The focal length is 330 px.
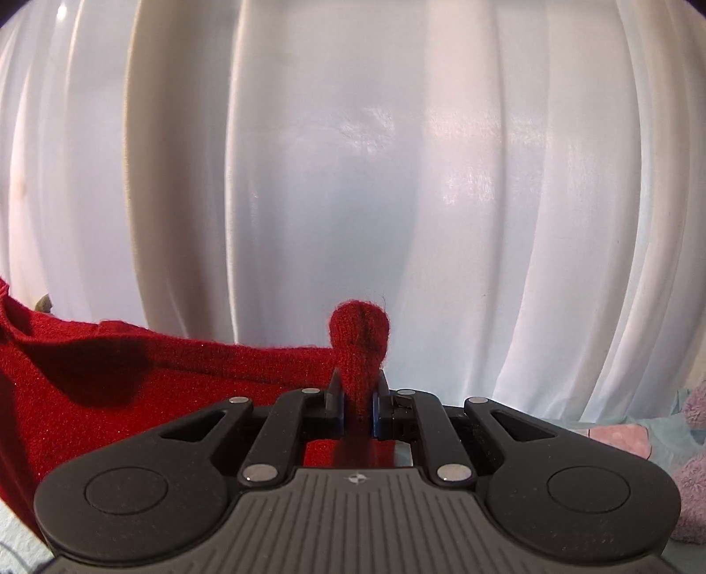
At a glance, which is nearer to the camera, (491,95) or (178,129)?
(491,95)

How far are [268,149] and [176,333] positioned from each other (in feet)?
0.96

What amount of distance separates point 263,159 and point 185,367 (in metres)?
0.24

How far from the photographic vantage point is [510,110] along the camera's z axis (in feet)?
0.85

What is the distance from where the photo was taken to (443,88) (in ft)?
0.87

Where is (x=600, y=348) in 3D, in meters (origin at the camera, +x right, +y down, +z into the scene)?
(0.310, 0.062, 0.334)

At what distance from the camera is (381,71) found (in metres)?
0.27

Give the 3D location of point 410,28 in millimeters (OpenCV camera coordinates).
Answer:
(52, -275, 245)

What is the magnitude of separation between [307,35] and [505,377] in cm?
46.7

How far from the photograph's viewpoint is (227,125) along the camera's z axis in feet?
0.99

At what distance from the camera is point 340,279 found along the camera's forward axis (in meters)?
0.36

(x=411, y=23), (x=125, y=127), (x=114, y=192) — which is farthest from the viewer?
(x=114, y=192)

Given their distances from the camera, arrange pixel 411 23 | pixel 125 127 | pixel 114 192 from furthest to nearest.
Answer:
pixel 114 192 > pixel 125 127 > pixel 411 23

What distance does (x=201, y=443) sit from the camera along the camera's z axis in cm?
6.2

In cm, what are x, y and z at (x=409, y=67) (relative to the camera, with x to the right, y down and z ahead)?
(5.0, -23.1, 26.4)

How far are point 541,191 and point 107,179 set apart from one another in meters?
0.56

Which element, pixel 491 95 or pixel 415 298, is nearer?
pixel 491 95

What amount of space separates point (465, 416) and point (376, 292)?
28.2cm

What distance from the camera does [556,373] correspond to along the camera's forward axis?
363 mm

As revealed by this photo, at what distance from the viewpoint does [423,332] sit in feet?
1.22

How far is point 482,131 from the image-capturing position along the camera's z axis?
27.5cm

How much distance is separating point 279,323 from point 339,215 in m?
0.15
